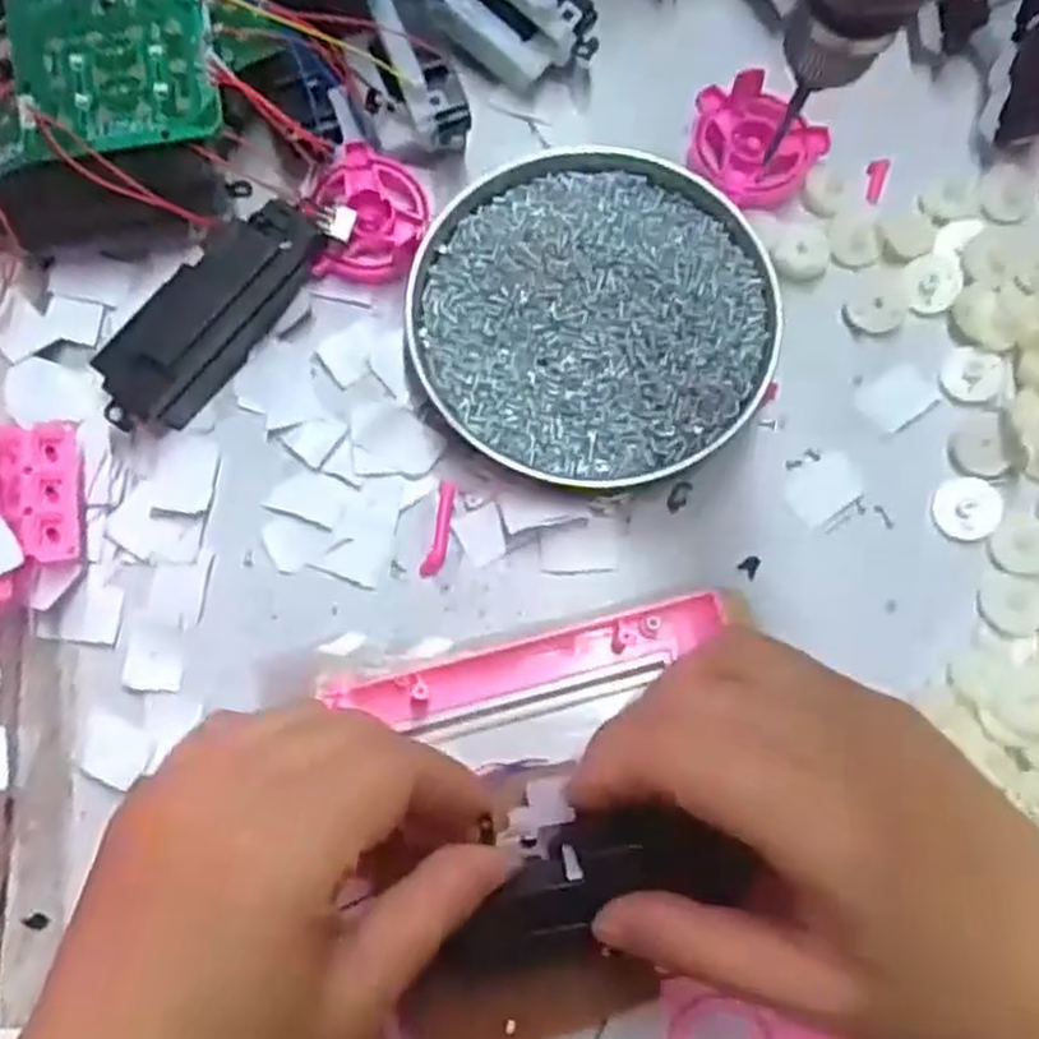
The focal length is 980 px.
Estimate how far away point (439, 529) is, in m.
0.360
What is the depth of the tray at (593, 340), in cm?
37.2
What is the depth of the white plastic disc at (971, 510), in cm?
36.4
